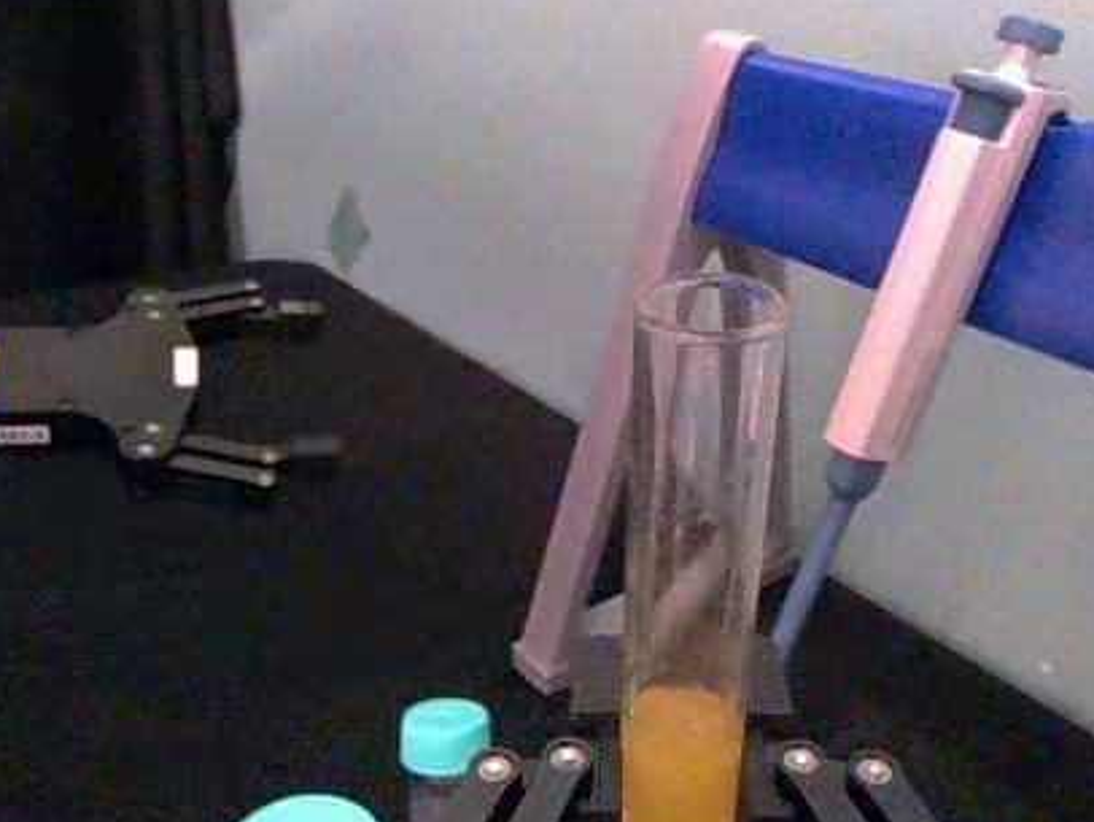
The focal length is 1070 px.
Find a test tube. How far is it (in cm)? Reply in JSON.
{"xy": [715, 346], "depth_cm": 10.9}
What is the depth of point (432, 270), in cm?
79.6
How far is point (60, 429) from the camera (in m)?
0.382
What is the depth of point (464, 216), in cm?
75.2
